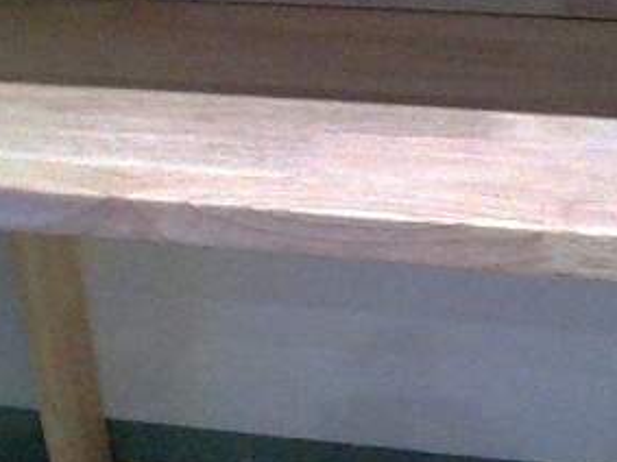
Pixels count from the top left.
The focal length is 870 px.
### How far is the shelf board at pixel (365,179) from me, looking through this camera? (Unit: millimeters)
Roughly 301 millimeters.

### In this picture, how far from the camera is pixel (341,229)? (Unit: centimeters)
I'd estimate 27.8 centimeters.

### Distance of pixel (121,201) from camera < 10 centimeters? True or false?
False.

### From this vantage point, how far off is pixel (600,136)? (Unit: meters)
I'd say 0.339 meters.

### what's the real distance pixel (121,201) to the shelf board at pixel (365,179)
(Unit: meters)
Roughly 0.082 meters.

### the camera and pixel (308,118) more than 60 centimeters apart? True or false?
False.

